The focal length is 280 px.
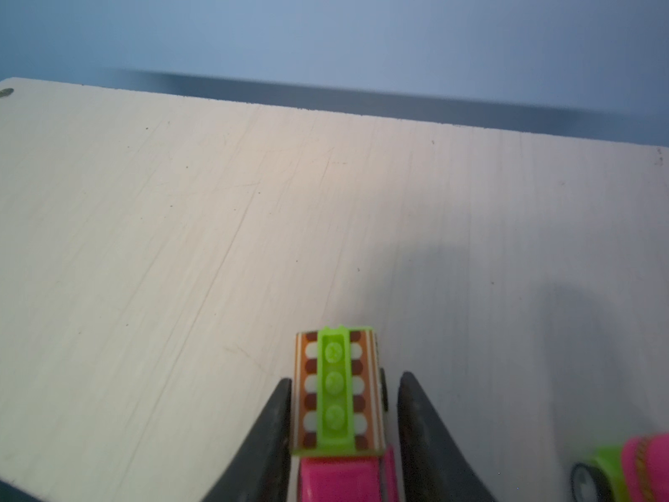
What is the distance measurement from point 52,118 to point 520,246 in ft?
1.011

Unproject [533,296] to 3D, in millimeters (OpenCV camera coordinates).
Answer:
(81, 17, 114)

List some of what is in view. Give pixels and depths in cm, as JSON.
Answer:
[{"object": "top board", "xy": [195, 218], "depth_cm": 14.9}]

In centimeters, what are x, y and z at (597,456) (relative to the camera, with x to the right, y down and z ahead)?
(8.1, 5.9, 9.0)

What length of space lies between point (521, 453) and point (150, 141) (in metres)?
0.235

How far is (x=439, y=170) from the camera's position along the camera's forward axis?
14.6cm

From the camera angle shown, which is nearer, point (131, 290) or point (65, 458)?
point (65, 458)

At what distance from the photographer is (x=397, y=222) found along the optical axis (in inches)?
5.33

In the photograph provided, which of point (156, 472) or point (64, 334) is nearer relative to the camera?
point (156, 472)

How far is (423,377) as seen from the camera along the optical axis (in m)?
0.107

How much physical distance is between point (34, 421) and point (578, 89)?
1.298 ft

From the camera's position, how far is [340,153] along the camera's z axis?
0.518 feet

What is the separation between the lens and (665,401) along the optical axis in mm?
96

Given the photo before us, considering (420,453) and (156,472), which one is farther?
(156,472)

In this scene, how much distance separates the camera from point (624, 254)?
0.117 meters

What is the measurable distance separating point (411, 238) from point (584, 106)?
246 mm

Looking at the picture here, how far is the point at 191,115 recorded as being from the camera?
0.186m

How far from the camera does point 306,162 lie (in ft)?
0.517
